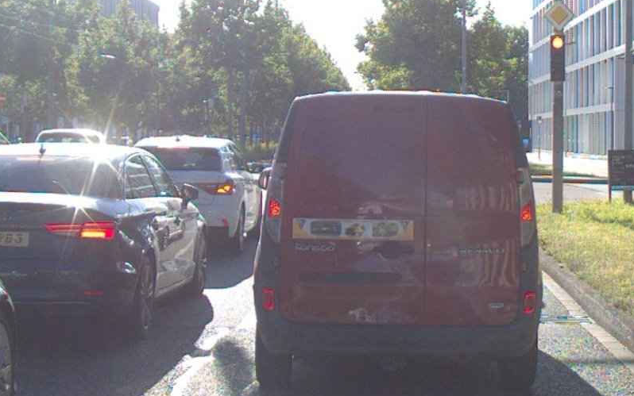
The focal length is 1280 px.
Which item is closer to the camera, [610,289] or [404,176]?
[404,176]

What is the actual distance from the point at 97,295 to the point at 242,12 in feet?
196

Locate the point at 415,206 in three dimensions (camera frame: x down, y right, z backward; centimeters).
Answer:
(5, 57, -748)

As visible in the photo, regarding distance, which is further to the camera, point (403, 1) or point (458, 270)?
point (403, 1)

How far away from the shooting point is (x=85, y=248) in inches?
356

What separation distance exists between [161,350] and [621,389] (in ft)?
10.9

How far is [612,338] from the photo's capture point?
10.2 m

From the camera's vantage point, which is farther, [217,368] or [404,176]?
[217,368]

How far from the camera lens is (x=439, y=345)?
7431 mm

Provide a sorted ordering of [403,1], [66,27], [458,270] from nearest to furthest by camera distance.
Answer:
[458,270] → [403,1] → [66,27]

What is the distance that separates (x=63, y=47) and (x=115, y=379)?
66876 mm

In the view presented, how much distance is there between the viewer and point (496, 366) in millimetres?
8444

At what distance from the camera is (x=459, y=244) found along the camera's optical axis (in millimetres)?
7454

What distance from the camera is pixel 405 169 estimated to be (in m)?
7.45

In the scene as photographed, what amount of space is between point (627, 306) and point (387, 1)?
194ft

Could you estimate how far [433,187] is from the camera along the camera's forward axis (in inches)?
293

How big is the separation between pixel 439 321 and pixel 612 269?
623cm

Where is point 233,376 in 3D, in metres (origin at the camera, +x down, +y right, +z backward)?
(1.09, -0.53, -8.35)

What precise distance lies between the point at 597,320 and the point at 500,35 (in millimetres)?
55552

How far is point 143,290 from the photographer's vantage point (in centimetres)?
955

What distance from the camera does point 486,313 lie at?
7.48 metres

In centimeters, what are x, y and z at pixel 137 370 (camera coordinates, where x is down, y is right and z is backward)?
(108, -117, -867)

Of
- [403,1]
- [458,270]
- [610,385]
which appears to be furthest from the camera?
[403,1]
